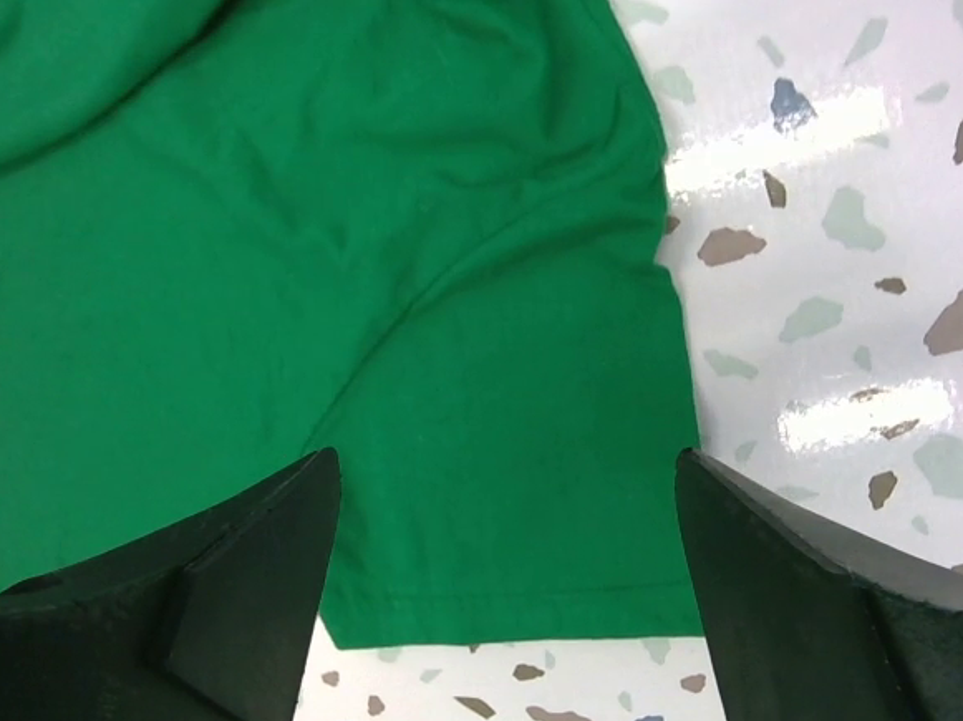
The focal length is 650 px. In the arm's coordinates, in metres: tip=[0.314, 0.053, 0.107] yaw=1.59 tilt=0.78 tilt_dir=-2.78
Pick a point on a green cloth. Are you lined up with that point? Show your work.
Green cloth: at (287, 219)
Where the gripper would land if lowered straight down: (589, 401)
Error right in the picture: about -0.120 m
Error up in the picture: about 0.068 m
Picture right, in the arm's axes = (cos(yaw), sin(yaw)) = (cos(1.59), sin(1.59)) = (-0.019, 1.000)
Picture up, in the arm's axes = (-sin(yaw), cos(yaw)) = (-1.000, -0.019)
Move = error right * picture right + error up * picture up = -0.120 * (-0.019, 1.000) + 0.068 * (-1.000, -0.019) = (-0.066, -0.121) m
New position = tip + move = (0.314, 0.053) + (-0.066, -0.121) = (0.248, -0.068) m
Length of the move = sqrt((-0.066)^2 + (-0.121)^2) = 0.138 m
Lined up (within 0.02 m)? 0.138 >= 0.02, so no
